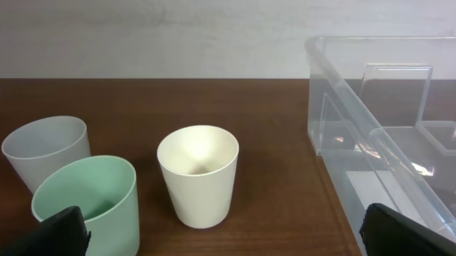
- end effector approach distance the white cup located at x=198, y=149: 197 mm
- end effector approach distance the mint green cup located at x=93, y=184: 144 mm
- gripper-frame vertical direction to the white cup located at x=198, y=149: down
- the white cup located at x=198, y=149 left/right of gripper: left
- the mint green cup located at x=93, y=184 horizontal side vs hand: left
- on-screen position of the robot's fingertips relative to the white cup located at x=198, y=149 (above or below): below
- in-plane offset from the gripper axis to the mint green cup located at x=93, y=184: left: 125 mm, then down: 102 mm
